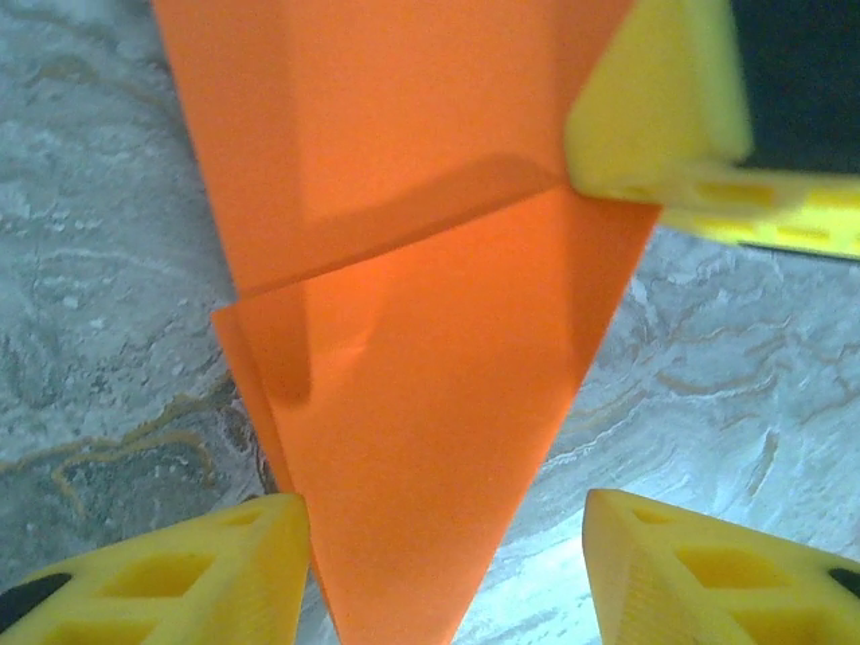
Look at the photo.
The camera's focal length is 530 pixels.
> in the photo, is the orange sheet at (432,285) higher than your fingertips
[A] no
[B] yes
[B]
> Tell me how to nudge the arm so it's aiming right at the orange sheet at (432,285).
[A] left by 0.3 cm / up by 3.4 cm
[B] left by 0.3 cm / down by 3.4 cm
[A]
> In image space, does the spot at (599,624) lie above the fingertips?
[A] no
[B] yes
[A]
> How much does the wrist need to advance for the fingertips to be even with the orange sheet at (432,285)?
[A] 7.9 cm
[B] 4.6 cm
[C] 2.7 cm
[C]
